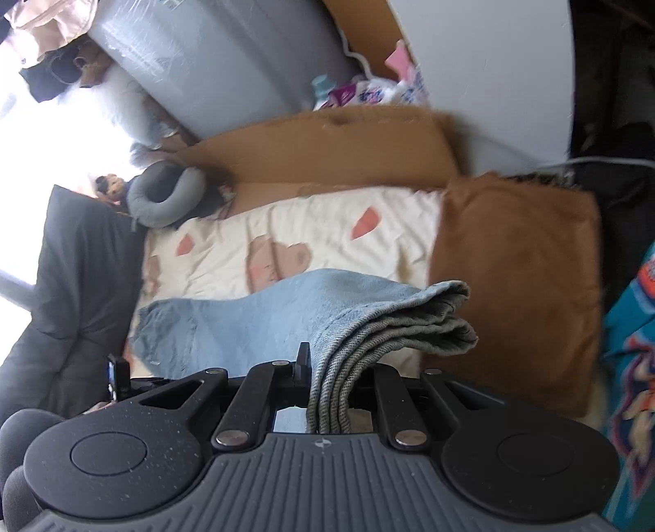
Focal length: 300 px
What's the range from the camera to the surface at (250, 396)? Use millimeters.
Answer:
~78 millimeters
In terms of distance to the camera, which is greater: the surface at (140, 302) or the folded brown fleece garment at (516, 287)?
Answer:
the surface at (140, 302)
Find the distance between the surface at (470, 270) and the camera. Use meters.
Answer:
~0.384 meters
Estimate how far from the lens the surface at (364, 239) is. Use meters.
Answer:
~0.623 meters
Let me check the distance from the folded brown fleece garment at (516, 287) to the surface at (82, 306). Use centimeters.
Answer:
~118.9 centimeters
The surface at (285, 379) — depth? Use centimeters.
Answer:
~9.9 centimeters
